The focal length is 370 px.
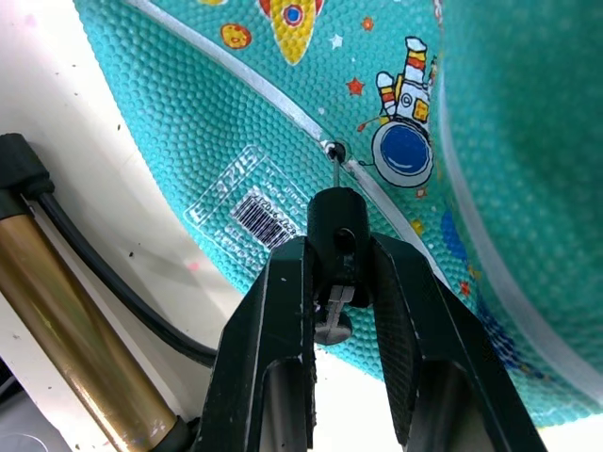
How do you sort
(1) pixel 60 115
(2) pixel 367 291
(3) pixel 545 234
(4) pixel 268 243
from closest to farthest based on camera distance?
1. (3) pixel 545 234
2. (2) pixel 367 291
3. (4) pixel 268 243
4. (1) pixel 60 115

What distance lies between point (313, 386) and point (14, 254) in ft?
0.596

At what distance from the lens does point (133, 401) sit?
18.6 centimetres

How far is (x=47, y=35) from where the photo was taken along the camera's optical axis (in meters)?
0.182

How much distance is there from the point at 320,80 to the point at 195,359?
151 millimetres

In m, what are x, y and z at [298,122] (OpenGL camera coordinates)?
(-0.002, 0.032, -0.121)

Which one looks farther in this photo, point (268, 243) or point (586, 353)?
point (268, 243)

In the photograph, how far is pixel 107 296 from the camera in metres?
0.198

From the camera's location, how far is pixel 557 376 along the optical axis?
0.074 meters

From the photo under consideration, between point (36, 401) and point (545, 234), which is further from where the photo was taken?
point (36, 401)

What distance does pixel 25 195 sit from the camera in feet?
0.619

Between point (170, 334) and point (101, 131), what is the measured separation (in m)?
0.111

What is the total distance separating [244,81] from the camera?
0.389 feet

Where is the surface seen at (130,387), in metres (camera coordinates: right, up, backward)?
(-0.090, -0.087, -0.187)

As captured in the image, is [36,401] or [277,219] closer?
[277,219]

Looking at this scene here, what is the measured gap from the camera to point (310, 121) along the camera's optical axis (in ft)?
0.397

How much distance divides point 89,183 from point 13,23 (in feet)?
0.288

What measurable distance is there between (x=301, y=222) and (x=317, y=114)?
0.036m

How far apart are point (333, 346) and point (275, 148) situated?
0.064 m

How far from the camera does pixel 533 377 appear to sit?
7.7 cm

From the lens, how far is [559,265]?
0.207 ft

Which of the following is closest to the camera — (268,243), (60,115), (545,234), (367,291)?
(545,234)

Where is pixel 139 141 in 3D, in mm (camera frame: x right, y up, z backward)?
(-52, 25, -115)
